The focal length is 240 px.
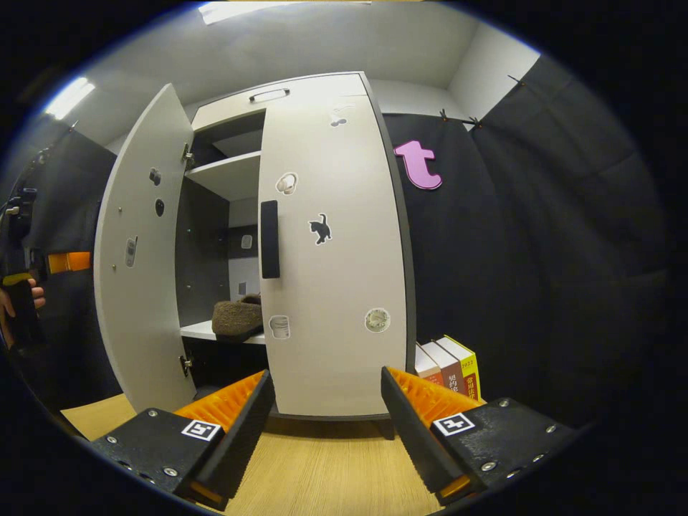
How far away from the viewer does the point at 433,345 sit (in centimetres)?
46.2

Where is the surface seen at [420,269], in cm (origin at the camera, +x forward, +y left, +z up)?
(83.0, -28.9, -4.6)

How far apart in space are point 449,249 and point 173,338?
37.60 inches

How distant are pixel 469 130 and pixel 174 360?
5.281 ft

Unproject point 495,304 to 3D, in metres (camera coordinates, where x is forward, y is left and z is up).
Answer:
(0.759, -0.615, -0.202)

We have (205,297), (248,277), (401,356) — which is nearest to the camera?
(401,356)

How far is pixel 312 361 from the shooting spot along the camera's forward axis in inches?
14.84

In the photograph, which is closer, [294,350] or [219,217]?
[294,350]

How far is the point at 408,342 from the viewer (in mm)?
368

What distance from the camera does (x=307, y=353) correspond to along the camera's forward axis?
1.244ft

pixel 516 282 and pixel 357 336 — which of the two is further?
pixel 516 282

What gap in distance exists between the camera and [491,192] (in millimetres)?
827

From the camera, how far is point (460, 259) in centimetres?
81.3

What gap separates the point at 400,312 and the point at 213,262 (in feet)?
1.920

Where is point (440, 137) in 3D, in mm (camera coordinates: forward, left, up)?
(900, -482, 657)

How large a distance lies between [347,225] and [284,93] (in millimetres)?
471

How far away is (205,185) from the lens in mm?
575

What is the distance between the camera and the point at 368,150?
1.349 feet

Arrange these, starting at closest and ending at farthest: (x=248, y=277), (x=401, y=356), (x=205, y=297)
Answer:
(x=401, y=356)
(x=205, y=297)
(x=248, y=277)

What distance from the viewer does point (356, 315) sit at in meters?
0.381

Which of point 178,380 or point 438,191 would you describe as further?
point 438,191

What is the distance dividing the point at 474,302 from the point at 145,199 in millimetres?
1091

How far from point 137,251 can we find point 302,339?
1.307ft
